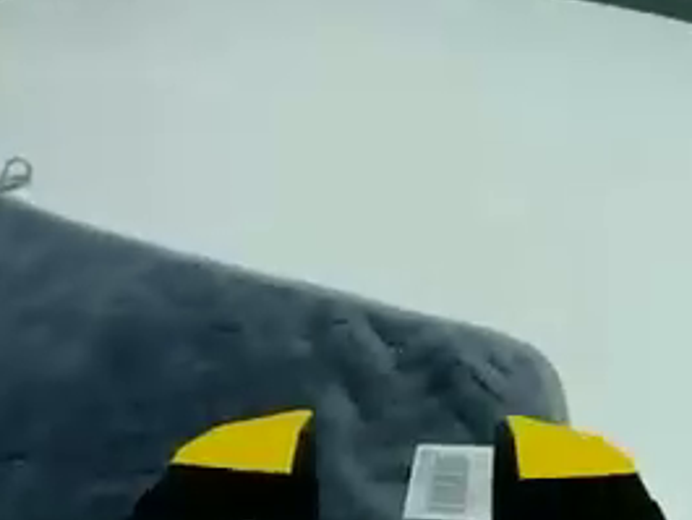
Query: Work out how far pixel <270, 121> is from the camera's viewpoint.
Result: Approximately 16.3 inches.
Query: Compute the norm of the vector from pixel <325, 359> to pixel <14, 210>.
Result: Approximately 8.8 inches.
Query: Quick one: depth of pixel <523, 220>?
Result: Approximately 12.4 inches.
